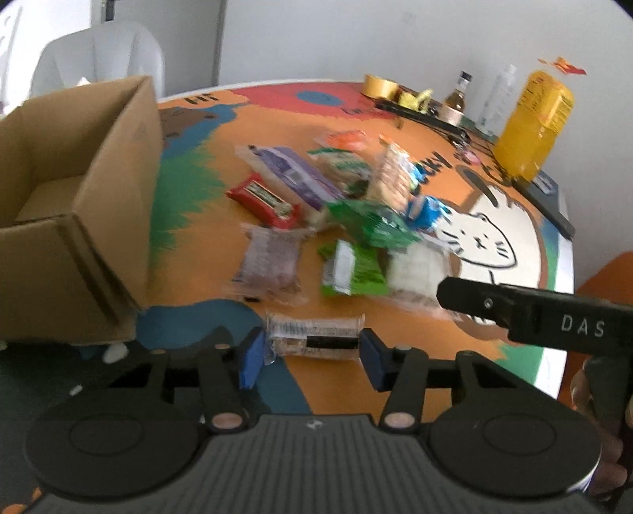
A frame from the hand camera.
### How far from the camera would you say the orange table mat at (276, 118) is?
The z-distance from the camera to the orange table mat at (276, 118) is 396 mm.

### Depth reading at point (231, 179)?
The camera depth at point (231, 179) is 273 mm.

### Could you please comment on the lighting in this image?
The lighting is fairly soft, with a brighter area at the upper left.

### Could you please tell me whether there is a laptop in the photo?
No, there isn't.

### What's the camera depth reading for point (257, 123)?
Point (257, 123) has a depth from the camera of 374 mm.

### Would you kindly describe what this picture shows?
A black gripper reaches toward a pile of small wrapped packages on a colorful, cartoon-decorated table, with a cardboard box on the left and bottles at the back.

